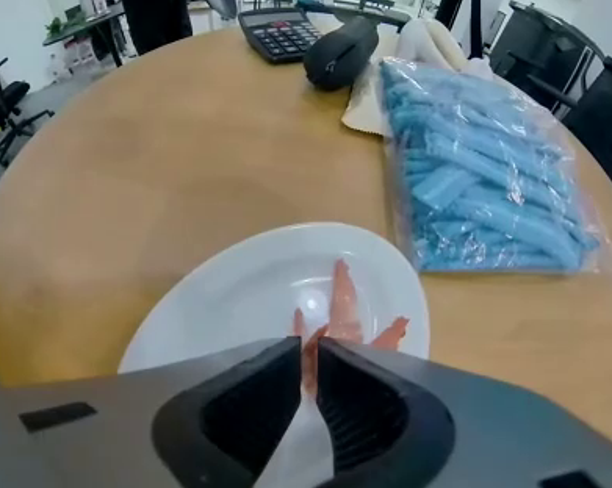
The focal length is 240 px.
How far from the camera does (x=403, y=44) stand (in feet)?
0.850

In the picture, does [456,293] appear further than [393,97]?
No

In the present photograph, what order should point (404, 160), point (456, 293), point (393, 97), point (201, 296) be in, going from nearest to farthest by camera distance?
point (201, 296) → point (456, 293) → point (404, 160) → point (393, 97)

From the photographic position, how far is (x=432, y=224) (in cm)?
13.1

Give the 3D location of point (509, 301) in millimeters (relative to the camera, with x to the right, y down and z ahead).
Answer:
(145, 44, 137)

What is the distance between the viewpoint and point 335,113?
0.214m

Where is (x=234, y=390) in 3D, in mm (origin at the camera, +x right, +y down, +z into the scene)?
(-21, 44, 64)

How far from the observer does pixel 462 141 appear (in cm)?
14.9

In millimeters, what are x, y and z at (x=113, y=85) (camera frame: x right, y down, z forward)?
(-276, -218, 237)

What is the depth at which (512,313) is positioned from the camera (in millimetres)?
132

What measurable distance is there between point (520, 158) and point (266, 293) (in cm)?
21.9

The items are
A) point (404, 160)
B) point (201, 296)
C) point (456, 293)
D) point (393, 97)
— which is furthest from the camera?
point (393, 97)

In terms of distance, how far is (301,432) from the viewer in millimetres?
95

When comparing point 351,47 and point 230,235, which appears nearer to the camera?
point 230,235

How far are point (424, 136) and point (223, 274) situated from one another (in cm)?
16.8

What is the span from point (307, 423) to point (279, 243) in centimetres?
9.1

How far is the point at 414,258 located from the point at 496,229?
6.2cm

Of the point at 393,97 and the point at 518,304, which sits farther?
the point at 393,97

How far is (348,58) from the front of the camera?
0.181 m

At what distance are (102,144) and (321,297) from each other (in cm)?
25.2

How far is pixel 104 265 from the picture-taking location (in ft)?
0.427

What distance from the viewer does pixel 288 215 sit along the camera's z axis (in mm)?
156

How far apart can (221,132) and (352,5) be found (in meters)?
2.270
